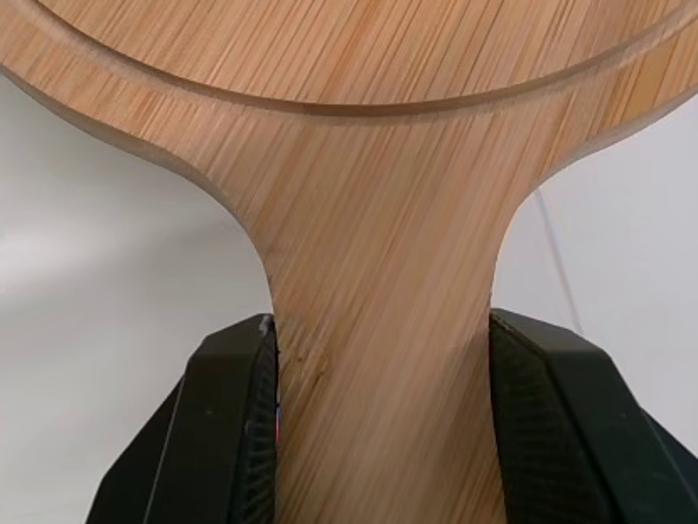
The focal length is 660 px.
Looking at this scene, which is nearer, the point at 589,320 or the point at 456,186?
the point at 456,186

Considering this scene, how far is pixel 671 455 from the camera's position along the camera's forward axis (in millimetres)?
65

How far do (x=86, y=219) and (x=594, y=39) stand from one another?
144mm

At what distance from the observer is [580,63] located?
0.107m

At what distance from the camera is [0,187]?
17.8 centimetres

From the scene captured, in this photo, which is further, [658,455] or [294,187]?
[294,187]

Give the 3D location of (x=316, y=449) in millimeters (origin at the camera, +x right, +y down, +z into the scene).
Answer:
(-5, 26, 90)

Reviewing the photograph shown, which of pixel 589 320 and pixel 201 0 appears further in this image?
pixel 589 320

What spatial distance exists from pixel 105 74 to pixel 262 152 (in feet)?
0.099

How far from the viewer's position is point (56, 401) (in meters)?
0.182

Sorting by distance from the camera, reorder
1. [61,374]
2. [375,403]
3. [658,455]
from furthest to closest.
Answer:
[61,374]
[375,403]
[658,455]

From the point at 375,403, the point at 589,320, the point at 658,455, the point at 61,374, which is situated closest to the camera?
the point at 658,455

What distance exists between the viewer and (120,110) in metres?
0.106

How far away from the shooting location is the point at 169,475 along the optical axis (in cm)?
6.2

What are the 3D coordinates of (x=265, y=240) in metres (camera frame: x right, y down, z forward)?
(-0.013, -0.003, 0.099)

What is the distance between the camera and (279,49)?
10.7 centimetres

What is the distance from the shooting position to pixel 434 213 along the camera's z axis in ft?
0.326

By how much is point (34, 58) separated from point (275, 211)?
50 mm

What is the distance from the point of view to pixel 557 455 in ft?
0.228

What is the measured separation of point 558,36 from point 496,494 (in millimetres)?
72

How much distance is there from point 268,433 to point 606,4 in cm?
8.8

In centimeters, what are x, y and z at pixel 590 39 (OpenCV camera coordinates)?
(3.9, -3.6, 10.8)
